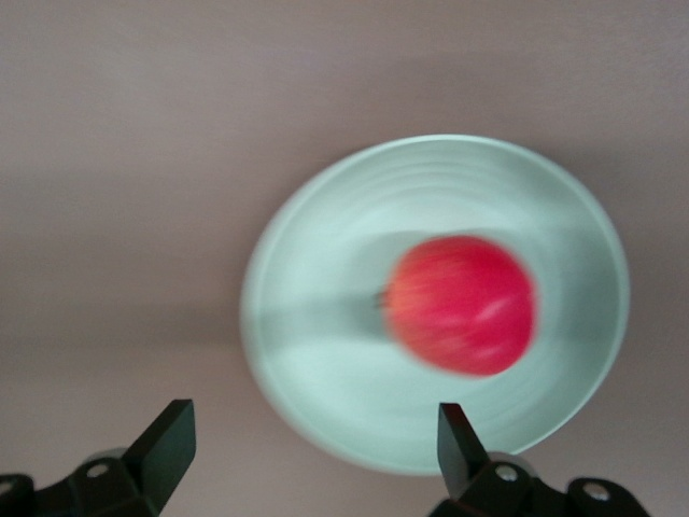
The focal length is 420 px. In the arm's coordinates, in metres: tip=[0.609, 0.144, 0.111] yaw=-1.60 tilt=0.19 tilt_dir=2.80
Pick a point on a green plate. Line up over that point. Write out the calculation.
Green plate: pixel (331, 372)
Going straight down, the gripper lands at: (338, 304)
Gap right in the picture: about -0.006 m
Gap up in the picture: about -0.049 m
Picture right, in the arm's axes = (cos(yaw), sin(yaw)) = (cos(-1.60), sin(-1.60)) = (-0.029, -1.000)
Picture up, in the arm's axes = (-sin(yaw), cos(yaw)) = (1.000, -0.029)
Move = gap right * picture right + gap up * picture up = -0.006 * (-0.029, -1.000) + (-0.049) * (1.000, -0.029) = (-0.049, 0.007) m
New position = tip + move = (0.609, 0.144) + (-0.049, 0.007) = (0.560, 0.151) m
Length of the move = sqrt((-0.049)^2 + 0.007^2) = 0.049 m
Lined up before the move (within 0.02 m)? 0.049 >= 0.02, so no
